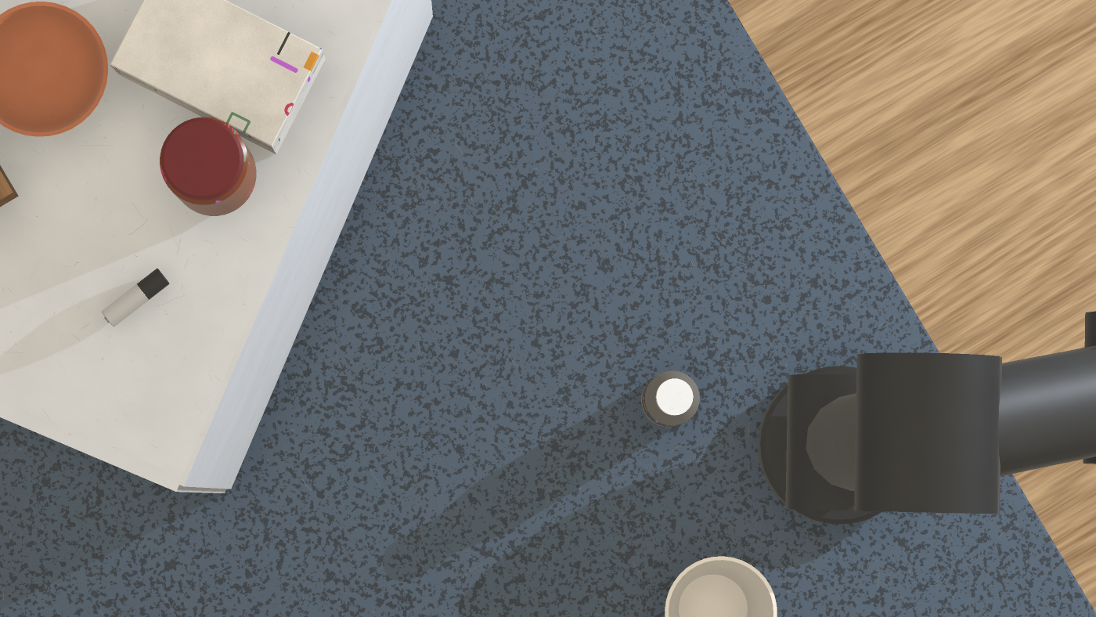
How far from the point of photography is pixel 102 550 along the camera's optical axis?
3267 mm

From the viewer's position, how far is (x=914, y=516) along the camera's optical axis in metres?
3.281

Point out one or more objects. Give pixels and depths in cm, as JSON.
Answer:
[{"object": "box", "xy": [221, 65], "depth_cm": 269.5}, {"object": "bottle", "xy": [670, 398], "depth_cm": 316.7}]

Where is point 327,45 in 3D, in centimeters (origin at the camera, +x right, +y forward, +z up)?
(-15.7, 275.9, 18.7)

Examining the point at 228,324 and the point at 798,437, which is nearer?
the point at 228,324

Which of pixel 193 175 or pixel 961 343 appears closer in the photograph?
pixel 193 175

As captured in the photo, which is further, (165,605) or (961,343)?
(961,343)

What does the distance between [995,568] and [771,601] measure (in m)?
0.226

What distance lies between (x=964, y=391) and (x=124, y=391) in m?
0.591

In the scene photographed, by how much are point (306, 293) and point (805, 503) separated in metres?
0.443

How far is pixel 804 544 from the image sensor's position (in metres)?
3.278

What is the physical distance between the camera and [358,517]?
3.272 m

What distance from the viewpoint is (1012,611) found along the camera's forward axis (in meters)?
3.279

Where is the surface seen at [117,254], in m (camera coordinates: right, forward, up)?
(-0.305, 2.749, 0.039)

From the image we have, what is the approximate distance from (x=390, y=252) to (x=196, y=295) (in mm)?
549

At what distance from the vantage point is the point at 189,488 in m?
2.850

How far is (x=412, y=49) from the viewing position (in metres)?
3.220

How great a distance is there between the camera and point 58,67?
2.751m
